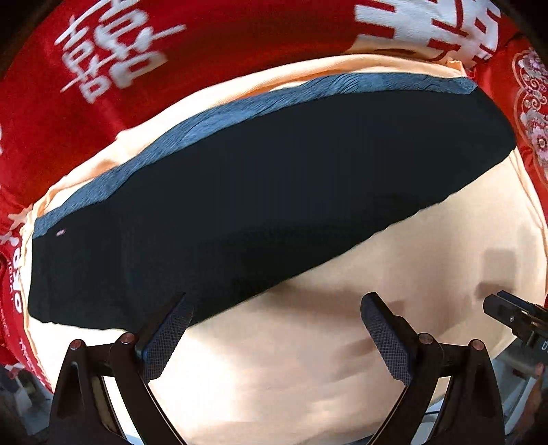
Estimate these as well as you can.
Which is closer to the camera if you compare the point at x=211, y=144 and the point at x=329, y=376? Tell me briefly. The point at x=329, y=376 is closer to the camera.
Which sits further from the lens, the point at x=385, y=379 or the point at x=105, y=280? Tell me briefly. The point at x=105, y=280 is the more distant one.
How distant is the point at x=215, y=296 from the lighter blue-grey strip at x=212, y=116 in mm? Tell me briefly. Best guess: 179 millimeters.
